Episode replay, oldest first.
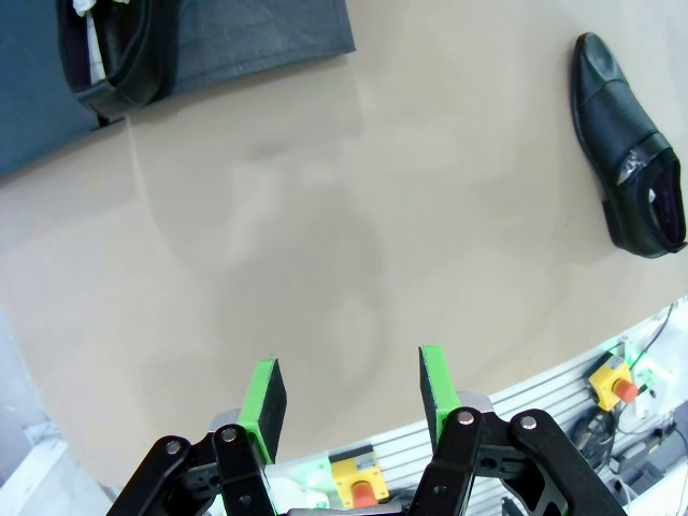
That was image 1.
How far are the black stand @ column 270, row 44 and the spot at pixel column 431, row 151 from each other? 185 mm.
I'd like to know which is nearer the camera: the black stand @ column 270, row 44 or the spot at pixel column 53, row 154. The black stand @ column 270, row 44.
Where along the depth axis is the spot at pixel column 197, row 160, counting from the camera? 343 mm.
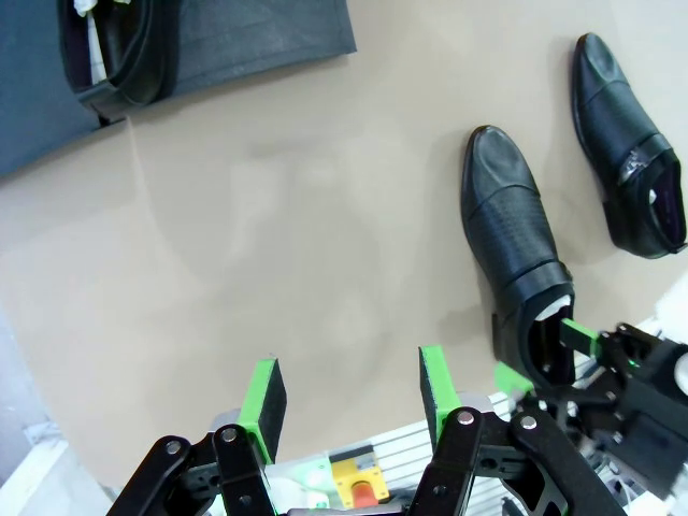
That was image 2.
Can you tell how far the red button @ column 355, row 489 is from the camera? 517 mm.
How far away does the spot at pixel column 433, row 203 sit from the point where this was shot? 380 mm.
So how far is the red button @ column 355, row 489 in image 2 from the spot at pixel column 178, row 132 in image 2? 525 mm.
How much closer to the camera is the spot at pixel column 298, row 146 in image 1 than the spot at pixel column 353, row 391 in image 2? 56 mm.
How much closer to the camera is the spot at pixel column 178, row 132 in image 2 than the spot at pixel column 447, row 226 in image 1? 50 mm.
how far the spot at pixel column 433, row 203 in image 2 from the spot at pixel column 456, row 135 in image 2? 74 mm.
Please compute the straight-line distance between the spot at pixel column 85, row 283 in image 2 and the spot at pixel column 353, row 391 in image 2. 313 mm.
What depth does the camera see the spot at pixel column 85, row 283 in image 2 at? 350 mm.
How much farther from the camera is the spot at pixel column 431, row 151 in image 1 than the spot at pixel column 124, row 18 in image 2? 157 mm.
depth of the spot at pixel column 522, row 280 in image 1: 409 mm.
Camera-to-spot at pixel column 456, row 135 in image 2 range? 369 mm.
